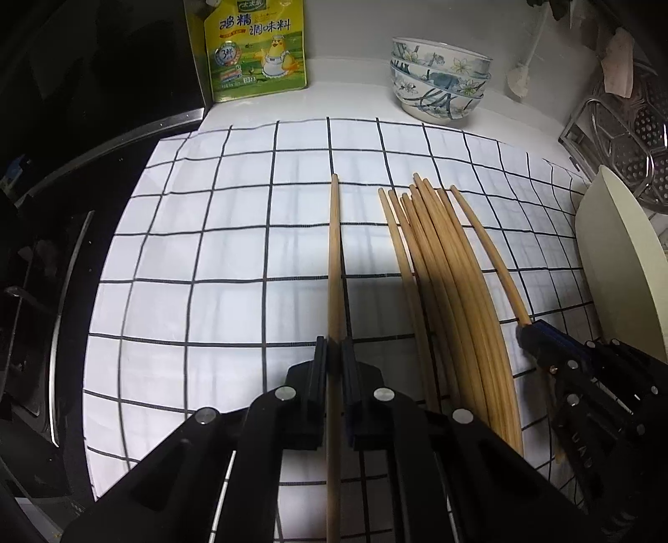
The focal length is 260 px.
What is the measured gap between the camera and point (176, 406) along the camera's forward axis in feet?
0.358

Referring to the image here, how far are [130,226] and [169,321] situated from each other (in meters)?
0.091

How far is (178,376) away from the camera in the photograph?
11.7 cm

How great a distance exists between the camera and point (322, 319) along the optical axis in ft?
0.457

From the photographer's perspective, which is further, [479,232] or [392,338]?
[479,232]

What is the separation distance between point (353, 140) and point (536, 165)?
0.748ft

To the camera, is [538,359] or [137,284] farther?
[137,284]

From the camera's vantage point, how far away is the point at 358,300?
0.478 feet

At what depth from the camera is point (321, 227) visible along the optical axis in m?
0.165

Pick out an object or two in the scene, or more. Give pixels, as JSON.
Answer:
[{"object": "yellow pouch", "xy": [254, 46]}]

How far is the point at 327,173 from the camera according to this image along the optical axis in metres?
0.185

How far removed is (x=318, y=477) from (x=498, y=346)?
128mm

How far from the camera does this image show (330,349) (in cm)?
12.6

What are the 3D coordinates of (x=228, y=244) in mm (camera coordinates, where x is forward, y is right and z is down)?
(154, -68, -23)

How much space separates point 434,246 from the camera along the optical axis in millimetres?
161

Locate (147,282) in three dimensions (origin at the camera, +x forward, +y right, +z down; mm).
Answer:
(134, -121, 2)

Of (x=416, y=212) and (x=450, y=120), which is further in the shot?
(x=450, y=120)

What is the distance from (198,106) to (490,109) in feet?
1.475
